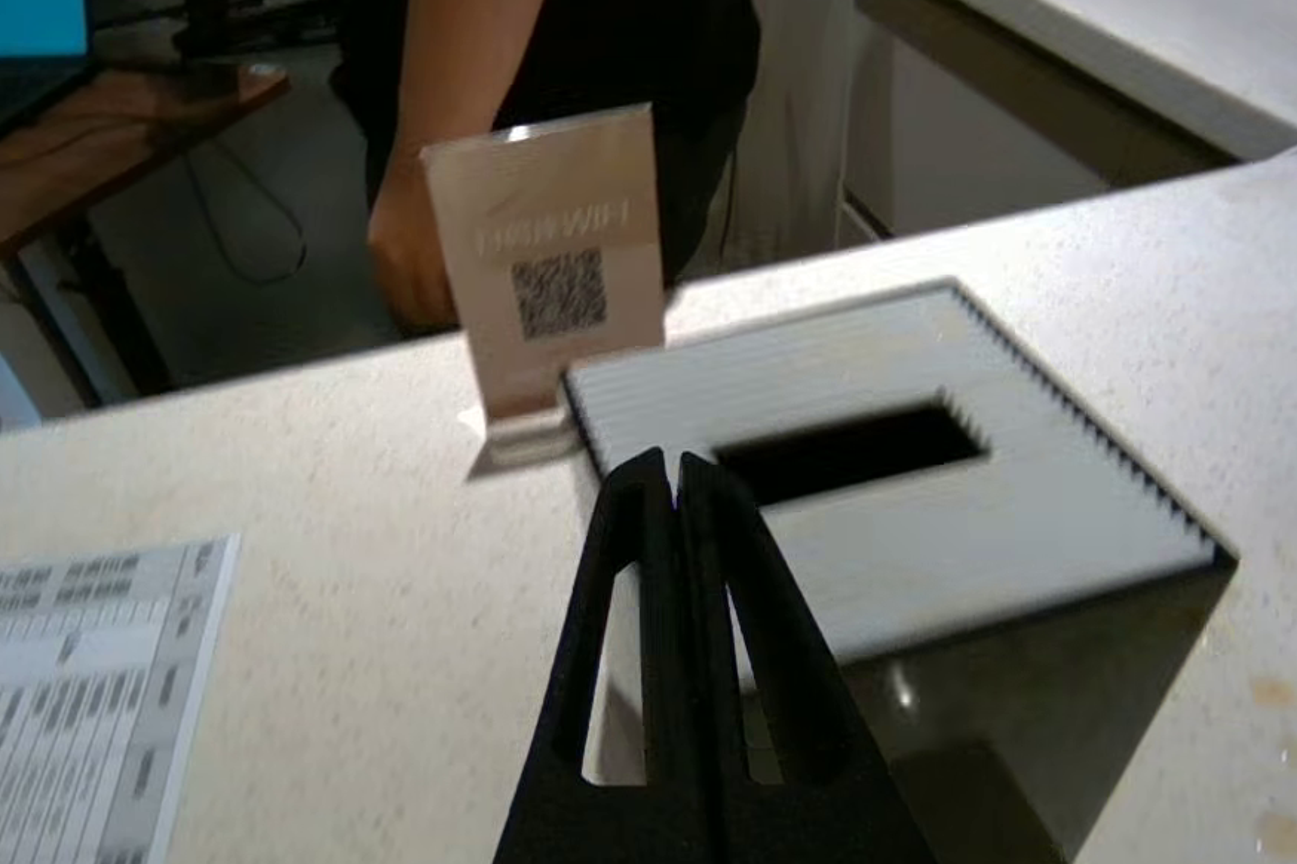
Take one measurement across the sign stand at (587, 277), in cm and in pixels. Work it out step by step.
Physical size ≈ 10.1 cm
Edge pixels: (456, 306), (660, 262)
Size in pixels = √((660 - 456)² + (306 - 262)²) = 209 px
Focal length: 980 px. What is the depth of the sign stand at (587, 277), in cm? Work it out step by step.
Depth = focal length × physical size / size in pixels = 980 × 10.1 / 209 = 47.4 cm
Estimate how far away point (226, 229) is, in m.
1.461
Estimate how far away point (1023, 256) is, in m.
0.572
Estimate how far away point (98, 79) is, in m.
1.212
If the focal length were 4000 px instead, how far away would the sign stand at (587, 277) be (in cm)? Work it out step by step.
Depth = focal length × physical size / size in pixels = 4000 × 10.1 / 209 = 193.3 cm
